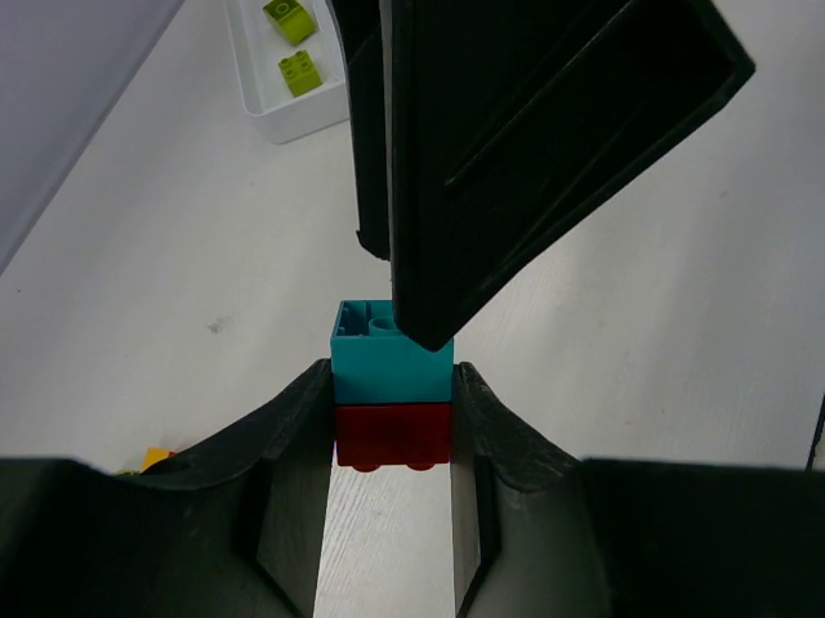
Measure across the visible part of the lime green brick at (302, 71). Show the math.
Physical span ≈ 3.1 cm
Edge pixels: (285, 80), (314, 66)
Span in pixels = √((314 − 285)² + (80 − 66)²) = 32 px
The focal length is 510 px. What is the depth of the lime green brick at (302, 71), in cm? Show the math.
Distance = focal length × physical span / span in pixels = 510 × 3.1 / 32 = 49.4 cm
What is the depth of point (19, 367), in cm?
46.1
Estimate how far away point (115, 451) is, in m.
0.414
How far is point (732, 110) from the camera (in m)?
0.398
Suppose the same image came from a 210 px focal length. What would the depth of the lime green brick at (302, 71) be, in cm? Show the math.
Distance = focal length × physical span / span in pixels = 210 × 3.1 / 32 = 20.3 cm
